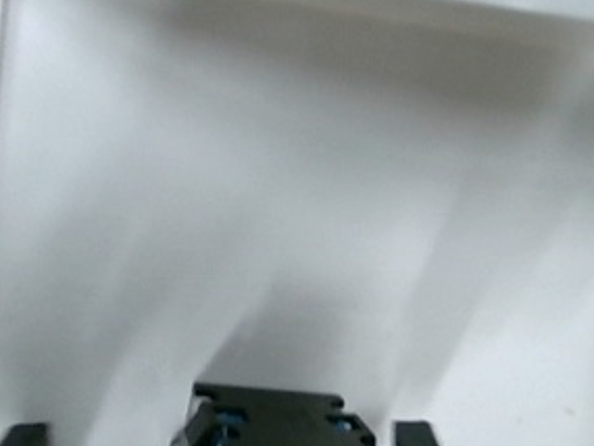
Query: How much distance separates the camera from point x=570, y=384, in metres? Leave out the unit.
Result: 0.182
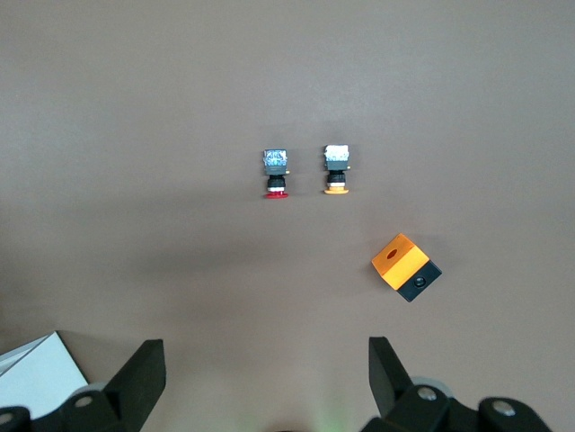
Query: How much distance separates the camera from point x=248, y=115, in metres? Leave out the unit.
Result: 0.550
